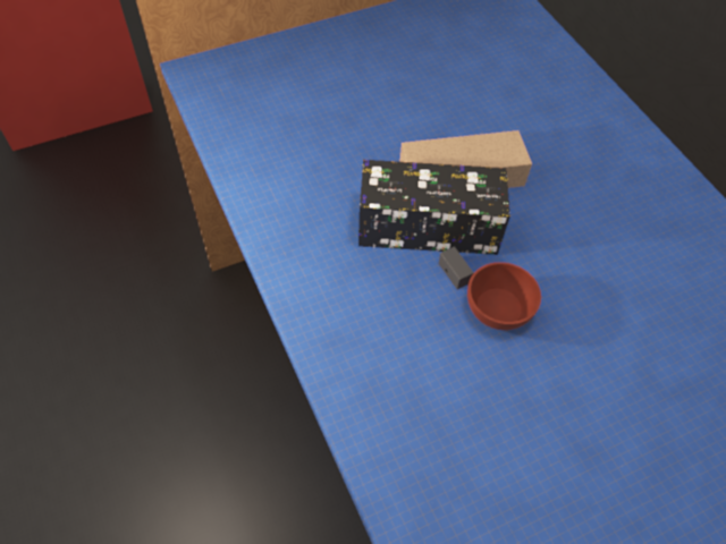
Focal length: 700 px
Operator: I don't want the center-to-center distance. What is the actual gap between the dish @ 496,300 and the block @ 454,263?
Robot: Around 7 mm
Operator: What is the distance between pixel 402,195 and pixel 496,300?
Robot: Around 236 mm
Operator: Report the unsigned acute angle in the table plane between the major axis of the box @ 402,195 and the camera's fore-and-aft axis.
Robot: Around 89 degrees
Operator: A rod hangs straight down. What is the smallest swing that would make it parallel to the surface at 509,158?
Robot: Around 90 degrees
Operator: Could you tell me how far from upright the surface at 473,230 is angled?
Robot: Around 0 degrees
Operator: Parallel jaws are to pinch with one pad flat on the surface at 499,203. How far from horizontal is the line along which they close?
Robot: Around 90 degrees
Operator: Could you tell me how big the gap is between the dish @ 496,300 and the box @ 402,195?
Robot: Around 50 mm
